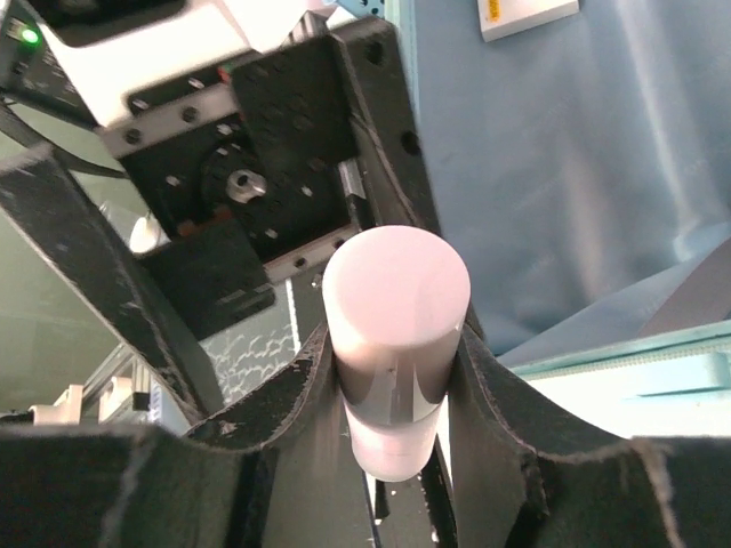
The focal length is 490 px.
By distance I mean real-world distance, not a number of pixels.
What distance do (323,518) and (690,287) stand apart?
20.1 centimetres

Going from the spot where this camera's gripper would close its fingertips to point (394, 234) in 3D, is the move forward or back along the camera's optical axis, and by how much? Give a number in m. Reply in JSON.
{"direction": "back", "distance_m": 0.042}

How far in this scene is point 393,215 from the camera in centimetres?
19.3

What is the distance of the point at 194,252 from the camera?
0.195 meters

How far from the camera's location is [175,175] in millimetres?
188

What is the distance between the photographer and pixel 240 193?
199 mm

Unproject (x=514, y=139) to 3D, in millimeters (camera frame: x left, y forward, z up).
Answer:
(-114, 367, 102)

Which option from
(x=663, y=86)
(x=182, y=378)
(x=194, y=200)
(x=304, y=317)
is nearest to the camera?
(x=182, y=378)

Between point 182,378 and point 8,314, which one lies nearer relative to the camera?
point 182,378

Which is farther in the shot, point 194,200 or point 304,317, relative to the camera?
point 304,317

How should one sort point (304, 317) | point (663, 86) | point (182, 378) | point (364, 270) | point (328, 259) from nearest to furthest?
point (364, 270)
point (182, 378)
point (328, 259)
point (663, 86)
point (304, 317)

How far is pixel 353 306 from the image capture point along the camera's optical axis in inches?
3.87

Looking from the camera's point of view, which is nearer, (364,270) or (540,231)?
(364,270)

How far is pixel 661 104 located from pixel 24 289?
176.2 centimetres

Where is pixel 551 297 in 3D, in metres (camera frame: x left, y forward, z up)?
(-0.123, 0.318, -0.016)

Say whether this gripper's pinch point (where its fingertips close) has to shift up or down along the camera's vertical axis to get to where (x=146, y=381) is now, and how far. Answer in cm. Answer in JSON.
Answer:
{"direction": "down", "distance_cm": 16.0}

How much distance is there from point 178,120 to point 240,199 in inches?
1.46

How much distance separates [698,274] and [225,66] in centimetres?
21.5

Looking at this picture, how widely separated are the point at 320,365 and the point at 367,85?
4.32 inches

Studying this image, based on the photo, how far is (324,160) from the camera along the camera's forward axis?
198mm

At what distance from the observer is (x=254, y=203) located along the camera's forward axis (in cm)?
20.3

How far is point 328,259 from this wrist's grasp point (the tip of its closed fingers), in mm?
84

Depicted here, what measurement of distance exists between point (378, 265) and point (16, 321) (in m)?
1.857

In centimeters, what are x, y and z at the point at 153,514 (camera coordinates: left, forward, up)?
(1.4, 3.5, -1.6)

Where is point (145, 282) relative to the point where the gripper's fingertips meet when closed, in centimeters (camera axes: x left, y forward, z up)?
(8.3, 2.2, 1.4)

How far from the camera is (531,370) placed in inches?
8.07

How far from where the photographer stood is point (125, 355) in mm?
902
